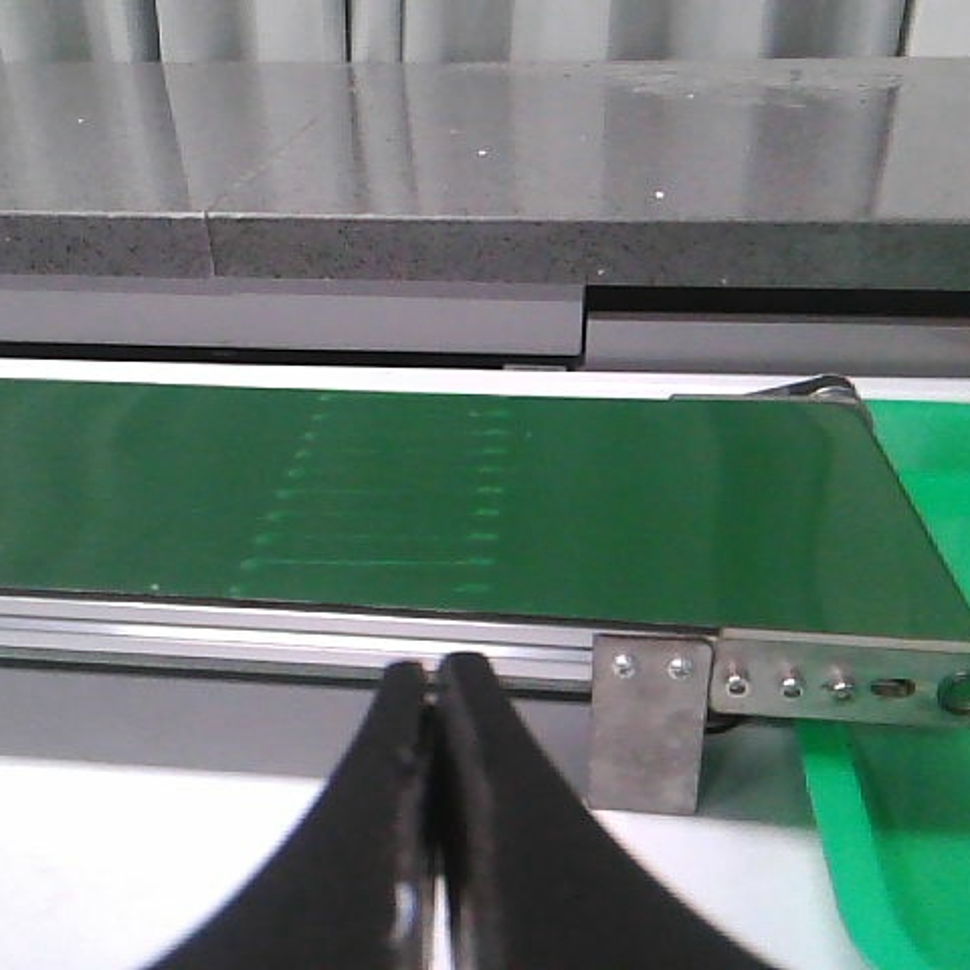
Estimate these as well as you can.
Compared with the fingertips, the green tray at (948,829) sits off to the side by 15.3 centimeters to the right.
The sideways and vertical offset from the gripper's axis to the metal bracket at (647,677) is 6.0 centimeters to the right and 9.0 centimeters down.
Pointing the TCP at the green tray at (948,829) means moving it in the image down.
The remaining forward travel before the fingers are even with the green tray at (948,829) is 14.8 centimeters.
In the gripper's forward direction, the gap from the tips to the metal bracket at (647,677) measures 15.2 centimeters.
